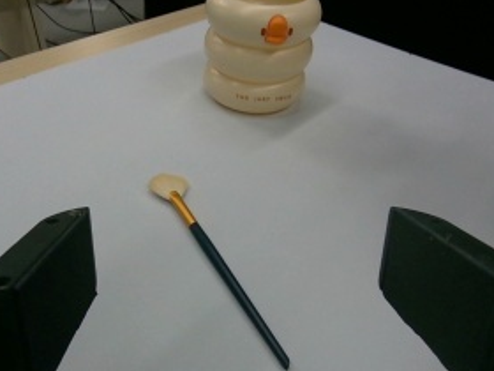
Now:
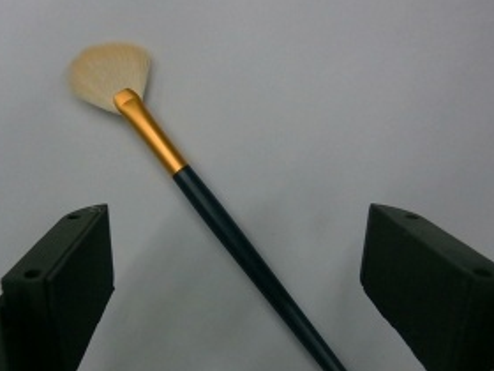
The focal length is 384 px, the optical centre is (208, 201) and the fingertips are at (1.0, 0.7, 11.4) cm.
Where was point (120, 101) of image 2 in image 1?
[171, 194]
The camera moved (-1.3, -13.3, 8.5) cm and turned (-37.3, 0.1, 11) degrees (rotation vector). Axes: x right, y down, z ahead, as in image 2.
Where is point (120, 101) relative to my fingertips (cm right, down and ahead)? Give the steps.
Same point in image 1: (171, 194)
Lens distortion: small
Without the rotation = (171, 194) rotated by (37.3, -0.1, -11) degrees = (130, -90)
Disparity in y = -90 - 101 = -191 px
Pixels from centre = -90 - 201 = -291 px
Depth = (focal length * move down - pixels from centre * move ahead) / disparity = (384 * (-13.3) - (-291) * 8.5) / (-191) = (-5107.2 - (-2473.5)) / (-191) = -2633.7 / (-191) = 13.8 cm
Right of the camera = (x - centre x) * depth / focal length = (120 - 208) * 13.8 / 384 = -3.2 cm
Down from the camera = (y - centre y) * depth / focal length = (101 - 201) * 13.8 / 384 = -3.6 cm
Offset = (right, down, depth) - fingertips = (-3.2, -3.6, 13.8) - (1.0, 0.7, 11.4) = (-4.2, -4.3, 2.4) cm
Is that point where the fingertips would close? no
